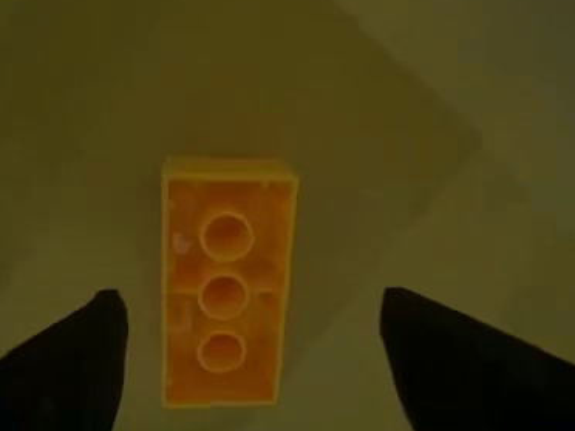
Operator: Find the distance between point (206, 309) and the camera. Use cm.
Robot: 11.8 cm
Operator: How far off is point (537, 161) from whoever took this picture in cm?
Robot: 16.6 cm
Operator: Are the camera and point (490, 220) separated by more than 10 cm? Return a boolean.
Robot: true
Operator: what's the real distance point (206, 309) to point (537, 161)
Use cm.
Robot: 11.4 cm
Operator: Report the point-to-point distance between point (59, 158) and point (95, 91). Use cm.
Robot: 2.0 cm
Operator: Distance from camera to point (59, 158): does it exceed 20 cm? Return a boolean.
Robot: false
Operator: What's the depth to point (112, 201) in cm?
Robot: 13.4 cm
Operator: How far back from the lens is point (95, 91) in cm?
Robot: 12.4 cm
